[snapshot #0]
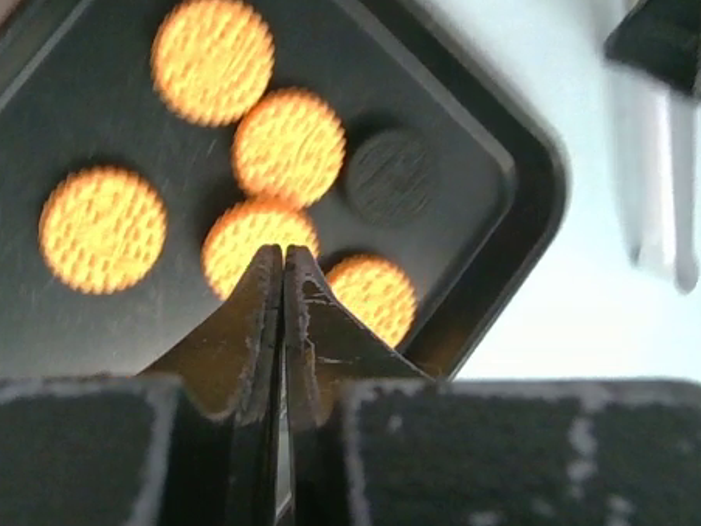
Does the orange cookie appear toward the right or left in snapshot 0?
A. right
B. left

B.

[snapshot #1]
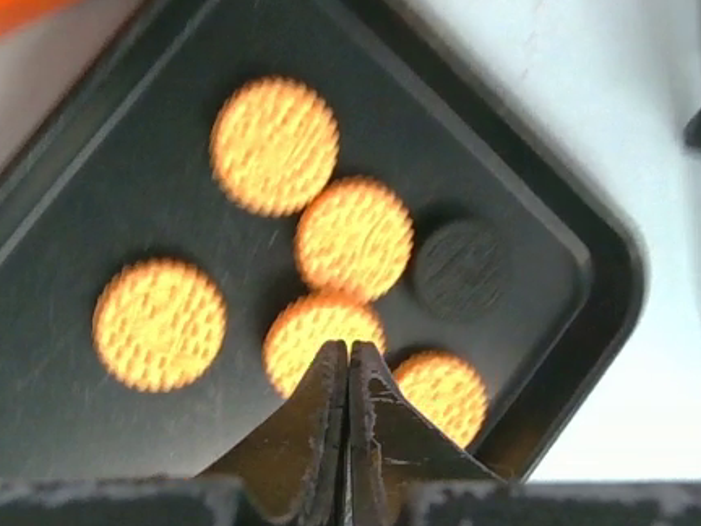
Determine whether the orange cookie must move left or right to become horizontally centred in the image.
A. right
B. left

A.

